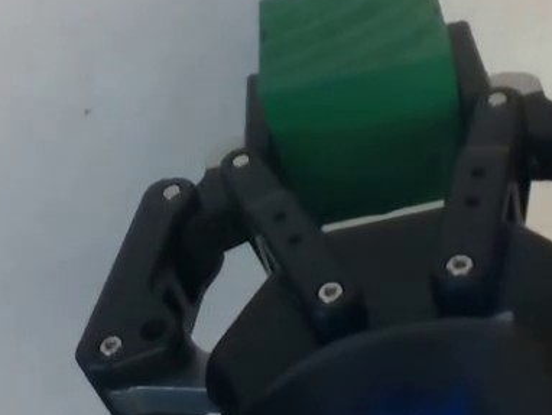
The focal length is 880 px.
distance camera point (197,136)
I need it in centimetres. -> It's roughly 41.8 centimetres from the lens.
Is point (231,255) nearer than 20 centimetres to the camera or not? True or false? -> false
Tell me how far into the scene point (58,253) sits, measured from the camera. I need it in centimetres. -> 47.6 centimetres or so.
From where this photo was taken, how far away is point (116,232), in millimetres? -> 463 millimetres.
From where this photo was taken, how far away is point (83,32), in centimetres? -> Close to 38.5 centimetres.
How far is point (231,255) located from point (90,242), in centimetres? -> Around 7.7 centimetres, point to point.
